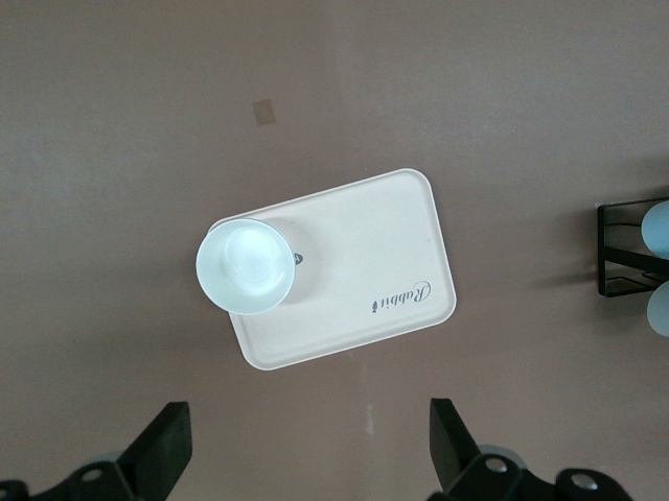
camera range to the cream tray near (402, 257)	554 mm.
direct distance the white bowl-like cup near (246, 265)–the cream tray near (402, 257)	210 mm.
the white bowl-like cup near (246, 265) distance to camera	530 mm.
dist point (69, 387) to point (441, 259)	556 mm.
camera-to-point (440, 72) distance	514 mm.
